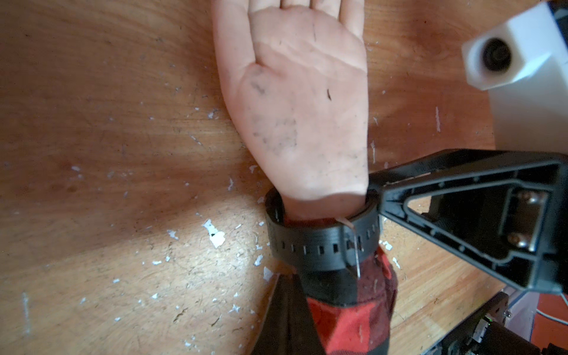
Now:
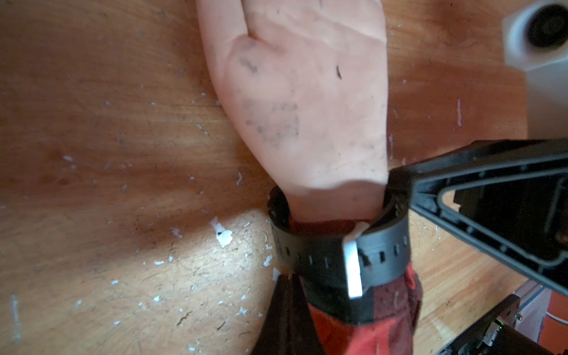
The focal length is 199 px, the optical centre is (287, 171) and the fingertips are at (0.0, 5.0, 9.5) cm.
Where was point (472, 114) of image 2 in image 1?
[451, 120]
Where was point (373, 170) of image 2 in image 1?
[357, 176]
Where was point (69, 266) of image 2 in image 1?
[75, 265]
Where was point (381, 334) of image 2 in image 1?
[363, 317]
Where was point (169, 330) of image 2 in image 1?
[167, 326]
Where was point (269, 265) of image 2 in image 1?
[260, 264]
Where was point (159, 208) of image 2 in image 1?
[157, 212]
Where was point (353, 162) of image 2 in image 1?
[341, 169]
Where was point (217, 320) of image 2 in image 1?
[212, 316]
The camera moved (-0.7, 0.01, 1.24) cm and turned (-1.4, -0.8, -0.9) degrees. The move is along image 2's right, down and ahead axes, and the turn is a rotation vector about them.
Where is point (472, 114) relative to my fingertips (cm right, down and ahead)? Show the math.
In image 1: (451, 120)
Lens distortion: small, but non-square pixels can throw off triangulation
Depth by eye ≈ 22.2 cm
Right of the camera ≈ 20.7 cm
Down from the camera ≈ -6.0 cm
From the fingertips = (right, down, depth) − fingertips = (20.7, -6.0, 22.2) − (0.0, 5.0, 9.5) = (20.7, -11.0, 12.7) cm
Would closing now pinch that exact spot? no
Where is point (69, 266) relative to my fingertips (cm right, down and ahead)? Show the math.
In image 1: (75, 265)
Lens distortion: small
Without the rotation = (75, 265) rotated by (1.4, 0.8, 0.9) degrees = (82, 255)
Parallax in x = 82 − 69 = 13 px
Pixels from centre = 82 − 287 = -205 px
Depth = (focal length × move right − pixels from centre × move ahead) / parallax = (199 × (-0.7) − (-205) × 1.24) / 13 = (-139.3 − (-254.2)) / 13 = 114.9 / 13 = 8.8 cm
Right of the camera ≈ -9.6 cm
Down from the camera ≈ 3.9 cm
From the fingertips = (right, down, depth) − fingertips = (-9.6, 3.9, 8.8) − (0.0, 5.0, 9.5) = (-9.6, -1.1, -0.7) cm
Would closing now pinch that exact spot? no
